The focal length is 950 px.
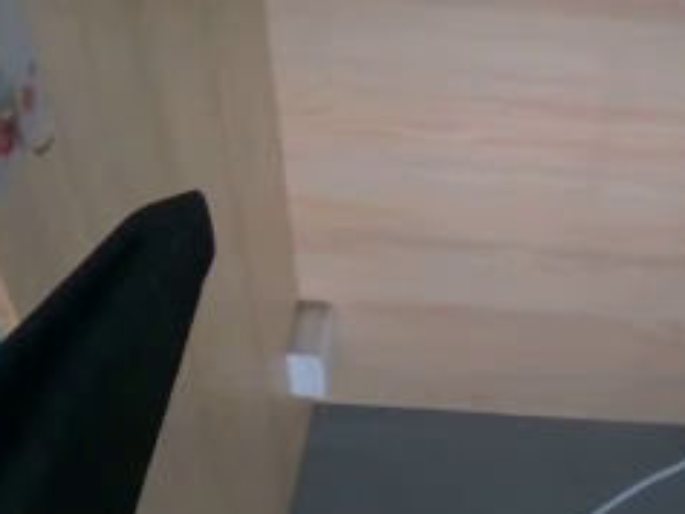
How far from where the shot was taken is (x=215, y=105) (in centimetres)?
77.8

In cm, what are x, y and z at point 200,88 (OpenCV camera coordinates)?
(-9.8, -12.2, 73.3)

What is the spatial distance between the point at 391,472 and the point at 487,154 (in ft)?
1.571

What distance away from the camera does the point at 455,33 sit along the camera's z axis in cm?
88.4

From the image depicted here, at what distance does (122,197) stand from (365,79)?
397mm

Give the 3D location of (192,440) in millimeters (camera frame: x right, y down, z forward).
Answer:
(-109, 143, 771)

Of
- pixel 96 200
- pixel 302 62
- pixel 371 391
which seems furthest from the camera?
pixel 371 391

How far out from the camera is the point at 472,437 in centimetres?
127.3

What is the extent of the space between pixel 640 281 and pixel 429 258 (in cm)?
24.6

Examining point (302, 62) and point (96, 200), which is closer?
point (96, 200)

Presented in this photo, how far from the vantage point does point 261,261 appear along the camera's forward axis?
0.975m

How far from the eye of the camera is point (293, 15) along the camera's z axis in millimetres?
901

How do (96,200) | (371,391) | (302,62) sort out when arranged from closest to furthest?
(96,200), (302,62), (371,391)

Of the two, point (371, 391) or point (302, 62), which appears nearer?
point (302, 62)

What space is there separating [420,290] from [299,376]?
173mm

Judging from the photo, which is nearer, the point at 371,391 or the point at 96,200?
the point at 96,200

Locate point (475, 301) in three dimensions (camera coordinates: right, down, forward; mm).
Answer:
(164, 56, 1139)

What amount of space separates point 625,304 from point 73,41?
772mm

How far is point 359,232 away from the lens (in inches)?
42.76

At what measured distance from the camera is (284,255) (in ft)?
3.505

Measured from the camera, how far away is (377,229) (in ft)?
3.538

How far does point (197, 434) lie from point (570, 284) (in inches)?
19.58

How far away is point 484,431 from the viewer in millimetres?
1275
